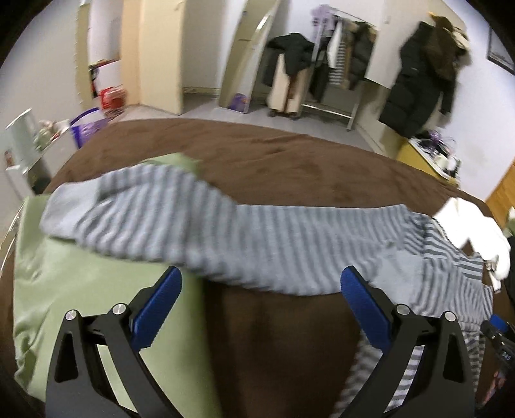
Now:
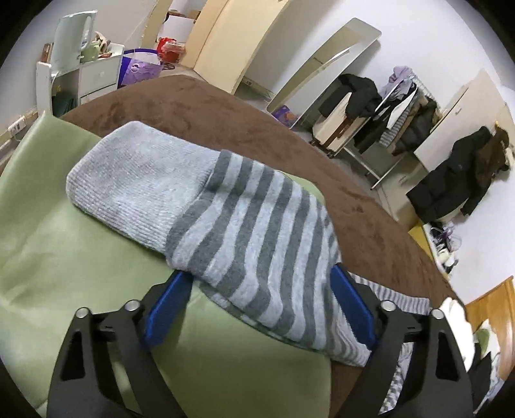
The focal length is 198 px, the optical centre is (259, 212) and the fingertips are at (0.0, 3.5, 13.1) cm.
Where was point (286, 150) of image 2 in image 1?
[193, 138]
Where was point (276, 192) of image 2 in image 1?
[134, 178]
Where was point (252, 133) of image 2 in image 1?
[160, 140]
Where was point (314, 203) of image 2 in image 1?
[162, 169]
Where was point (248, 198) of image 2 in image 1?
[122, 191]
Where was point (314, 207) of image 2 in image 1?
[160, 172]
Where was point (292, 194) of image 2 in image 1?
[143, 173]
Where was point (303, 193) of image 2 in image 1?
[152, 168]
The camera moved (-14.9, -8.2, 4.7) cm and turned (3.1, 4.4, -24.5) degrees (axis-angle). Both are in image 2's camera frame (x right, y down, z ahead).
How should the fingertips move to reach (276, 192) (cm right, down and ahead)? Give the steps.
Same point in image 1: (134, 178)
Lens distortion: too large to triangulate
Depth ≈ 15.0 cm
Right of the camera = (x − centre x) × depth ÷ focal length = (276 − 259) × 15.0 ÷ 198 = 1.3 cm
Down from the camera = (y − centre y) × depth ÷ focal length = (192 − 212) × 15.0 ÷ 198 = -1.5 cm
From the fingertips = (right, down, depth) − fingertips = (1.3, -1.5, 15.0) − (0.0, 3.5, 13.1) = (1.3, -5.0, 1.9) cm
Would closing now pinch that exact spot? no
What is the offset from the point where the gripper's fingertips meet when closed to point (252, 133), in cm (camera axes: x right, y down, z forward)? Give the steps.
Same point in image 1: (160, 140)
Lens distortion: too large to triangulate
Depth ≈ 31.4 cm
Right of the camera ≈ -1.1 cm
Down from the camera ≈ -13.2 cm
From the fingertips = (right, down, depth) − fingertips = (-1.1, -13.2, 31.4) − (0.0, 3.5, 13.1) = (-1.1, -16.7, 18.3) cm
Would closing now pinch that exact spot? no
